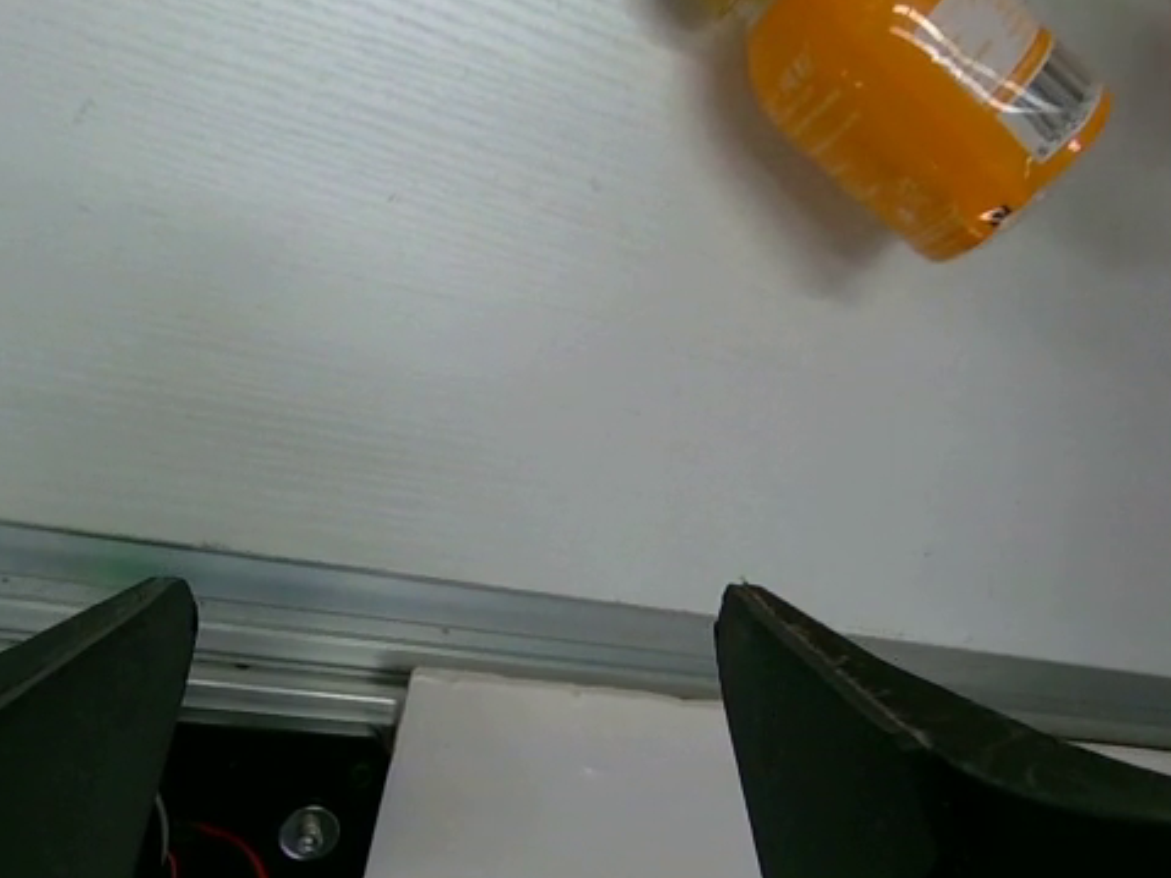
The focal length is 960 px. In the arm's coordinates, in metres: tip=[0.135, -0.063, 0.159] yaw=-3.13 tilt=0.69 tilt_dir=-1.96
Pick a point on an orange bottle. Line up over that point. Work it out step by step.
Orange bottle: at (913, 79)
Going straight down, the gripper lands at: (320, 425)
Offset right in the picture: about 0.146 m
Offset up in the picture: about 0.094 m
Picture right, in the arm's axes = (cos(yaw), sin(yaw)) = (cos(-3.13), sin(-3.13)) = (-1.000, -0.012)
Picture up, in the arm's axes = (-sin(yaw), cos(yaw)) = (0.012, -1.000)
Move = offset right * picture right + offset up * picture up = 0.146 * (-1.000, -0.012) + 0.094 * (0.012, -1.000) = (-0.145, -0.096) m
Goal = tip + move = (0.135, -0.063) + (-0.145, -0.096) = (-0.010, -0.159) m
Distance to move = sqrt((-0.145)^2 + (-0.096)^2) = 0.174 m
Lined up already (within 0.02 m)? 0.174 >= 0.02, so no
